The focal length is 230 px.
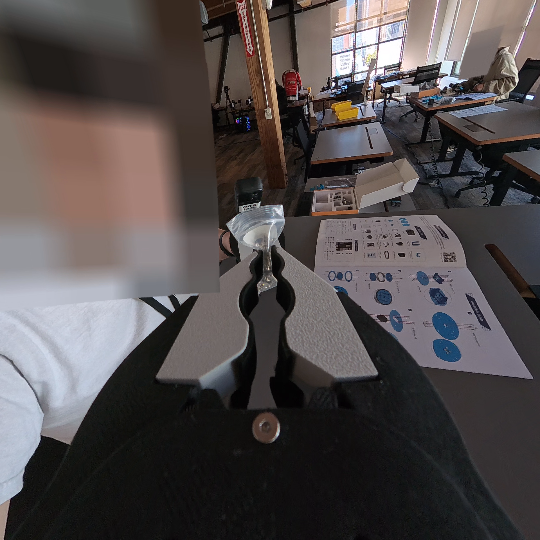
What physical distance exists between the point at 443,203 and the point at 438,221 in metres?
2.707

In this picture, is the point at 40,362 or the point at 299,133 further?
the point at 299,133

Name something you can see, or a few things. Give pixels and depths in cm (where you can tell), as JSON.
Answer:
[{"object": "open white parts box", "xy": [362, 193]}, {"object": "small clear plastic bag", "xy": [257, 229]}, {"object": "dark table", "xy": [482, 409], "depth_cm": 27.2}]

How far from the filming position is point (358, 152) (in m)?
2.260

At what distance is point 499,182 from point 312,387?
3087mm

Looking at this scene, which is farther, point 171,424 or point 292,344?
point 292,344

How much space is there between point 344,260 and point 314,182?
170.1 centimetres

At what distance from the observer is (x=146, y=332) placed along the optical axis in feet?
1.356

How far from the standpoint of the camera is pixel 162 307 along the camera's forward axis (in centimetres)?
42.1

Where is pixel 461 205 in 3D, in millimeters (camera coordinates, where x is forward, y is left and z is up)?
(2525, -2130, 716)

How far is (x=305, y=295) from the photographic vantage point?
9.5 centimetres

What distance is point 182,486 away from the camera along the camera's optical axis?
0.042m

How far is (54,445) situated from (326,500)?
0.628 m

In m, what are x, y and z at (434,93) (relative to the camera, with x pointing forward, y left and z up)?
(3.488, -2.536, 2.717)

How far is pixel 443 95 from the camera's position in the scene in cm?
327.6

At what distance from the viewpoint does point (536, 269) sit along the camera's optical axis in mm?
403

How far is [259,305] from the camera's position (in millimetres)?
459

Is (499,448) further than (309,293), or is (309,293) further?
(499,448)
